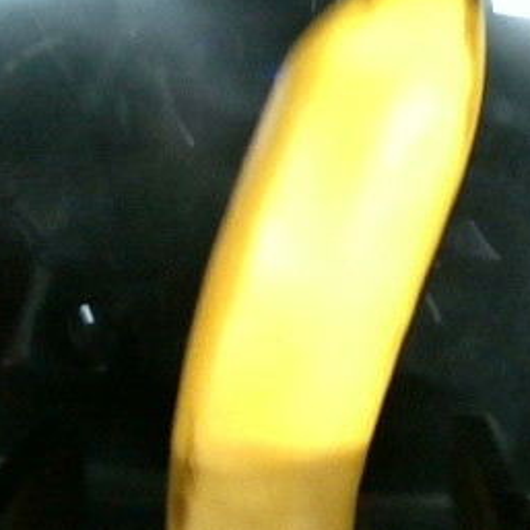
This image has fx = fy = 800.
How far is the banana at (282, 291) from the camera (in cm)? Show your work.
Actual span ~ 3.6 cm
Edge pixels: (203, 278), (414, 314)
Apparent span = sqrt((414 - 203)**2 + (314 - 278)**2) = 214 px
Distance = focal length * actual span / apparent span = 800 * 3.6 / 214 = 13.5 cm
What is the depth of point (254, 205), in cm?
12.9
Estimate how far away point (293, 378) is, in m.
0.13
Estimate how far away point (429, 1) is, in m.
0.13
